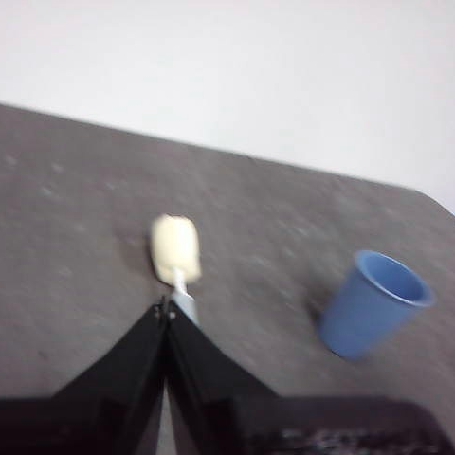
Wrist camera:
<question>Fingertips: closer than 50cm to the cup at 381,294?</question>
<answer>Yes.</answer>
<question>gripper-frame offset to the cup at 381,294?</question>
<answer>Right 22.0cm, then down 14.5cm, then forward 27.3cm.</answer>
